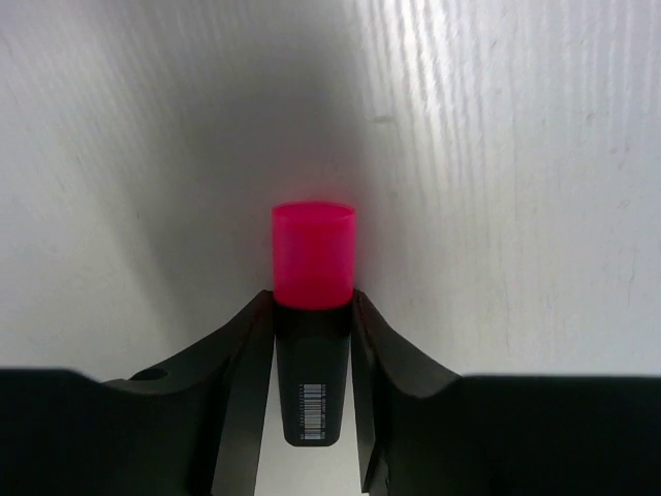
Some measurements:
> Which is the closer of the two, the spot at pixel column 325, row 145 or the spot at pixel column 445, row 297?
The spot at pixel column 325, row 145 is nearer the lens.
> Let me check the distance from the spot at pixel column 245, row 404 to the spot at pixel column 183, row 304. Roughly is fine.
~7 centimetres
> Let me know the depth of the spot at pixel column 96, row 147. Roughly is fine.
Estimated at 12 centimetres.
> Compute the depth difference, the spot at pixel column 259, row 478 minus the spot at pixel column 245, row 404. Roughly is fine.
Roughly 11 centimetres farther from the camera.
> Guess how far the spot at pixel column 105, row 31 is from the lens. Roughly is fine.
It's 11 centimetres away.
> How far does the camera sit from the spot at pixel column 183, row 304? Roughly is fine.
Maybe 15 centimetres.
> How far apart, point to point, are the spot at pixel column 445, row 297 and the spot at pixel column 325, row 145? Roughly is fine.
Just about 7 centimetres.
